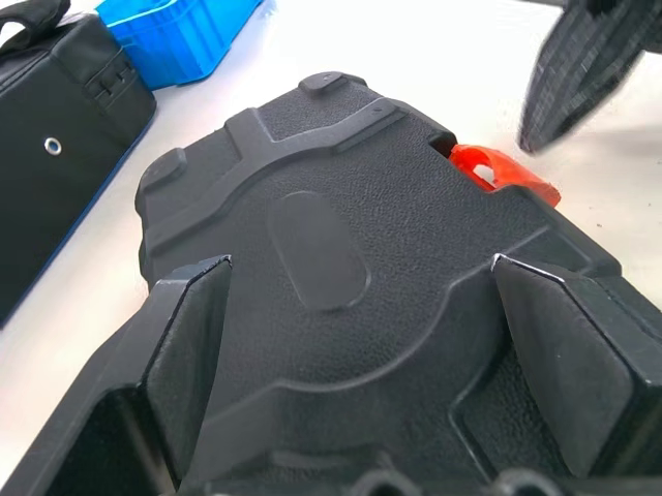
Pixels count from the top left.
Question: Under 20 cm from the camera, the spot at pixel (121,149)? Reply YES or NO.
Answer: NO

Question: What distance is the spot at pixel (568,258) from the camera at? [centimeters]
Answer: 10.2 cm

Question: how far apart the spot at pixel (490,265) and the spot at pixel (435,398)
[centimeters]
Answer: 3.7 cm

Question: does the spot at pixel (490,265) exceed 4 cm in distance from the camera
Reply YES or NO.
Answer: YES

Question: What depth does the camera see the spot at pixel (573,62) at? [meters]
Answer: 0.151 m

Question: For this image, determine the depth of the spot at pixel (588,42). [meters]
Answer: 0.148 m

